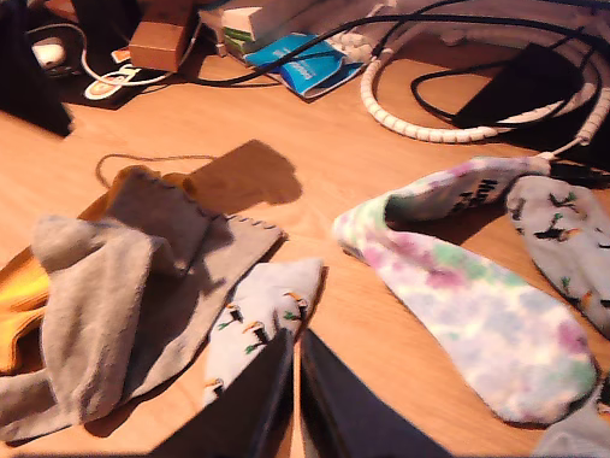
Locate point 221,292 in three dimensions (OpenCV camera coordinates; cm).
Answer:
(-5.9, 4.5, 38.6)

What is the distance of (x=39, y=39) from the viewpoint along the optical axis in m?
0.737

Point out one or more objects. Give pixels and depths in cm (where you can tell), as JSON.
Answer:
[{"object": "small box", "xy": [163, 29], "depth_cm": 63.6}, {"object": "grey socks", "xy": [123, 288], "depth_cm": 33.8}, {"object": "tie-dye sock", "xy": [473, 300]}]

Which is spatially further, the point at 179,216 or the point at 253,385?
the point at 179,216

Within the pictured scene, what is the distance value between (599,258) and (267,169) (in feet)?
0.926

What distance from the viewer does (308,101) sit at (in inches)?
22.66

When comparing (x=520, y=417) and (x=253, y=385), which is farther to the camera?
(x=520, y=417)

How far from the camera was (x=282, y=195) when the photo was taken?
0.471 metres

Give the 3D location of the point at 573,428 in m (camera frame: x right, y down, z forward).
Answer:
(0.134, 0.099, 0.277)

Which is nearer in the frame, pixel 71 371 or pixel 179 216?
pixel 71 371

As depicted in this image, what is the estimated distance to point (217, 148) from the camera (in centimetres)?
54.0

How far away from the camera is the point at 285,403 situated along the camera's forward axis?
0.106 m

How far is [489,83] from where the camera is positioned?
0.526 m

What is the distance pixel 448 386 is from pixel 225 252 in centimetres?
18.5

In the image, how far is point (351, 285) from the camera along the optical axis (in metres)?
0.388

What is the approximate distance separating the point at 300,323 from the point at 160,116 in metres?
0.342

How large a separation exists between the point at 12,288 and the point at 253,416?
362 millimetres

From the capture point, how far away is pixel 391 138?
50.6 centimetres
